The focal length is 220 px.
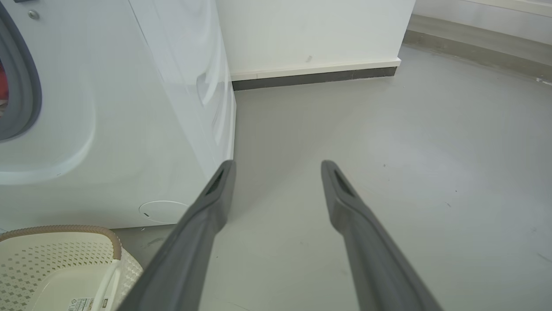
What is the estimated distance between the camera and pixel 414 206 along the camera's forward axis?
54.6 cm

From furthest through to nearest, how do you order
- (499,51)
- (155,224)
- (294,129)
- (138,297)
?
(499,51) → (294,129) → (155,224) → (138,297)

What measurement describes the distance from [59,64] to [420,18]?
163.6cm

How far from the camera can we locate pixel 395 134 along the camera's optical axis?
2.346ft

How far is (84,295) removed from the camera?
429 millimetres

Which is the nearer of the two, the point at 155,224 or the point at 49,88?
the point at 49,88

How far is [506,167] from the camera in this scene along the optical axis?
61.1 cm

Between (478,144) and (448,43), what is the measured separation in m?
0.679

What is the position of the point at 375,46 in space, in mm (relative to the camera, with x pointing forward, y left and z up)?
(830, -383, 421)

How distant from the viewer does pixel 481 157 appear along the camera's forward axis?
640mm

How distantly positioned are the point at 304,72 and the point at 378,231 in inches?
34.73

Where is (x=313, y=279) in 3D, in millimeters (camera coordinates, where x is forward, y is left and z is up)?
(448, -76, -256)

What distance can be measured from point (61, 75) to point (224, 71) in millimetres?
467

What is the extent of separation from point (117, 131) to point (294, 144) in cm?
50.0

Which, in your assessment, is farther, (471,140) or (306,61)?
(306,61)

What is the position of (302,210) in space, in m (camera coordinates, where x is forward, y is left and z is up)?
(0.551, -0.067, -0.139)

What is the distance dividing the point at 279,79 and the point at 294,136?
319 millimetres

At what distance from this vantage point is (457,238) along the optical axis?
486 mm

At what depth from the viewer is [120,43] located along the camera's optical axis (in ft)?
0.665

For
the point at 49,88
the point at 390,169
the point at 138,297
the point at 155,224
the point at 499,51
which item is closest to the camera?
the point at 138,297

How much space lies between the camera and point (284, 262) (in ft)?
1.548

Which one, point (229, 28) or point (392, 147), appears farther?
point (229, 28)

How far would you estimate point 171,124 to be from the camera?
0.283 metres
